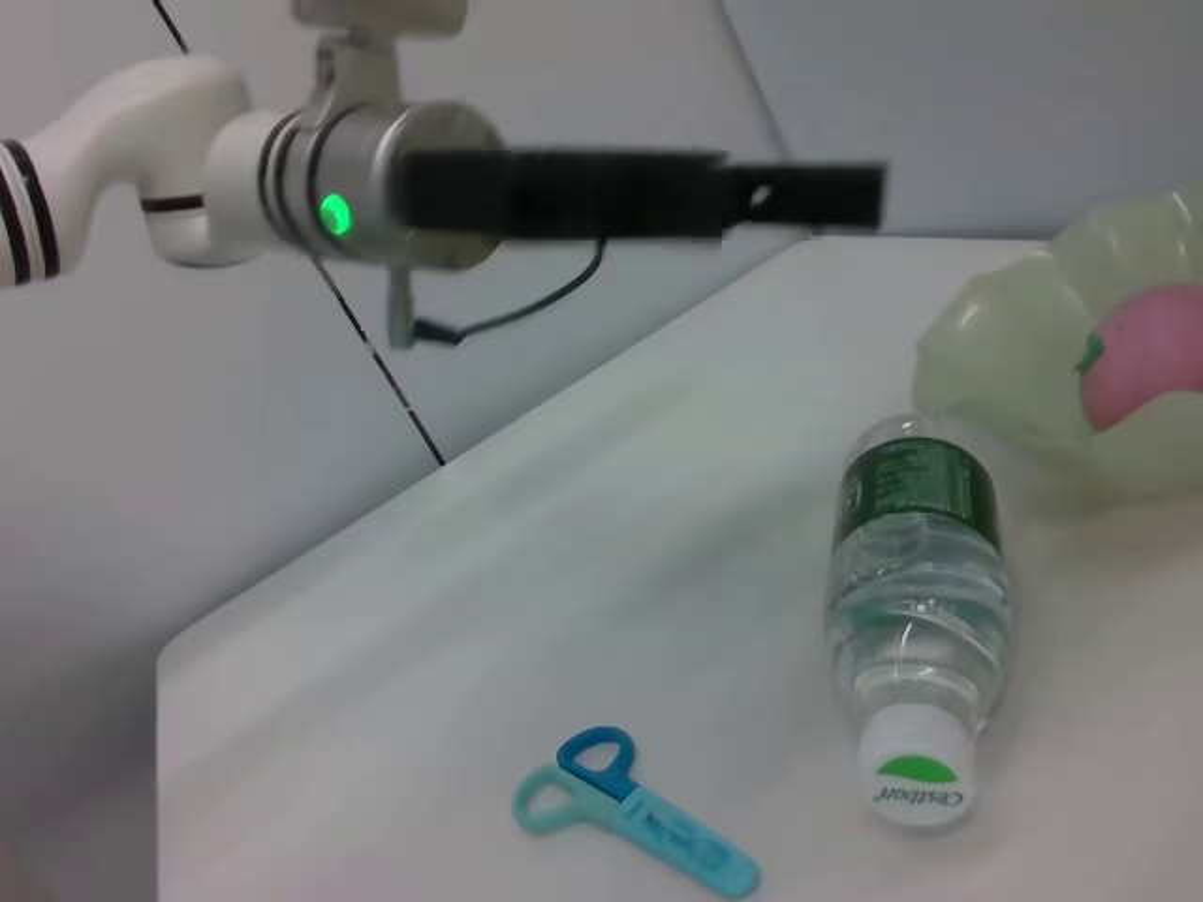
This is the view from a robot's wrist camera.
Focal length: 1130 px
Would the gripper, opening to 3 cm, be too small for the bottle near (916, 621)? (Y/N)
Answer:
Y.
In terms of the image's left and right, which way does the scissors go to reach the label?
Answer:
Right.
Quick one: in the image, is the bottle right of the scissors or left of it?
Answer:
Right.
Say whether the bottle appears up or down from the scissors in the image.
Answer:
Up.
